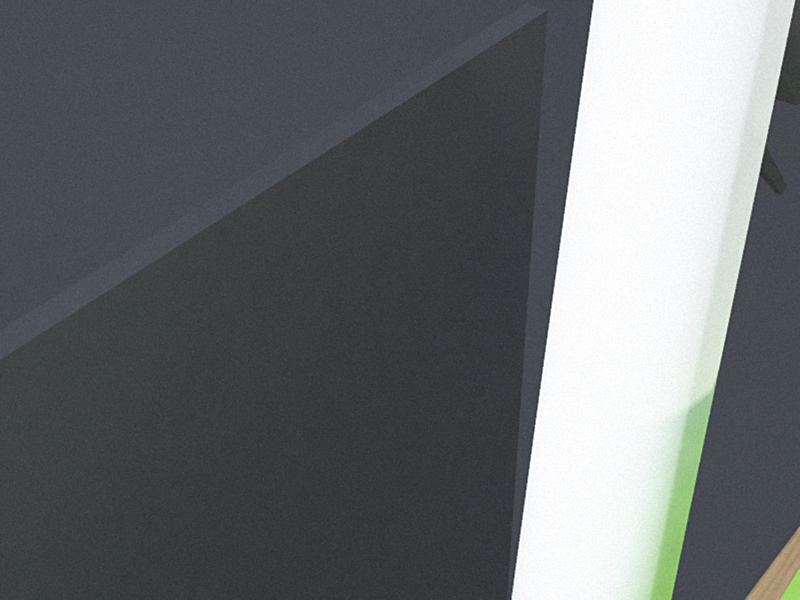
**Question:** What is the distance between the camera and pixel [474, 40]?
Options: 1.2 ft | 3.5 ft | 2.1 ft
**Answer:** 3.5 ft

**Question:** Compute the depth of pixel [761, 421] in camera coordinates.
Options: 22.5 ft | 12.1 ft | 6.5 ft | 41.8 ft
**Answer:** 6.5 ft

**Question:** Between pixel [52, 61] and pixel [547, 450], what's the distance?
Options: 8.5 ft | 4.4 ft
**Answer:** 8.5 ft

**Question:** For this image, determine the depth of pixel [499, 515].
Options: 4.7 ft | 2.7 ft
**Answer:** 4.7 ft

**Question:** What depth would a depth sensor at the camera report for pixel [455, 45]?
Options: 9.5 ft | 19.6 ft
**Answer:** 9.5 ft

